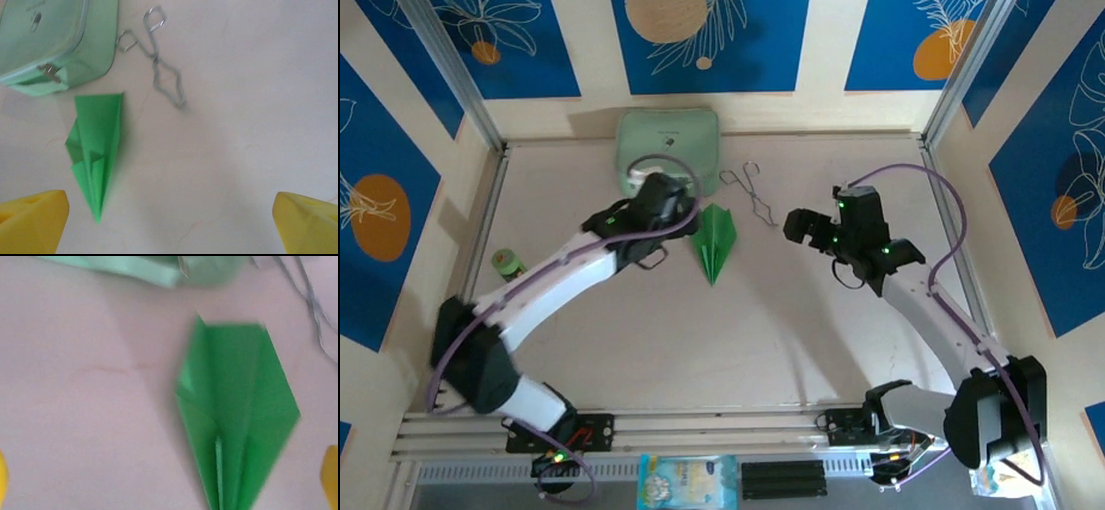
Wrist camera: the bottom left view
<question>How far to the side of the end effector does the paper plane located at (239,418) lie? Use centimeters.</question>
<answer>6.8 cm to the right.</answer>
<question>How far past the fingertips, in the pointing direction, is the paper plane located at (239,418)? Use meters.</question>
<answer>Around 0.155 m.</answer>
